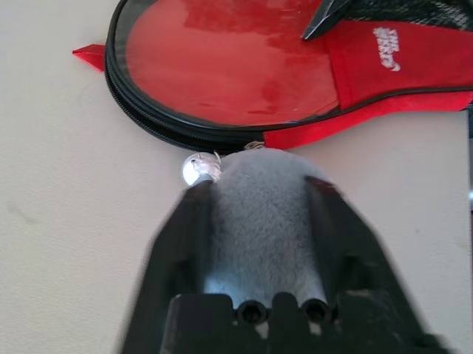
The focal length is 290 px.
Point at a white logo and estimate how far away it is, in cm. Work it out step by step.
Position in the image: (386, 37)
Edges: (379, 51), (399, 46)
Size in the image = √((399 − 379)² + (51 − 46)²) = 21 px
True size ≈ 1.5 cm
Depth = focal length × true size ÷ size in the image = 290 × 1.5 ÷ 21 = 20.7 cm
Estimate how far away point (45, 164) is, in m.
0.176
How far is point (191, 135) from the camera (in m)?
0.183
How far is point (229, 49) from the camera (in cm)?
21.1
